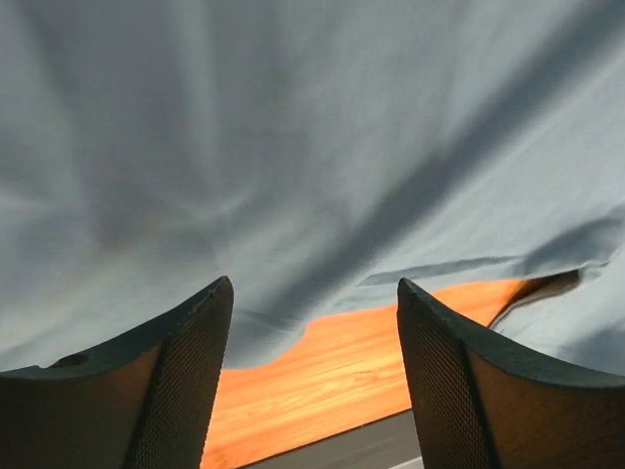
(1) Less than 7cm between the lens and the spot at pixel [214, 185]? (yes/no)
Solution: no
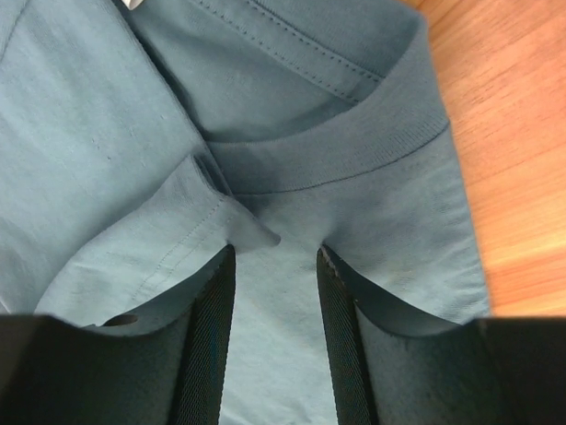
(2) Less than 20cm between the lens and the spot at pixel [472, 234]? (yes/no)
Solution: yes
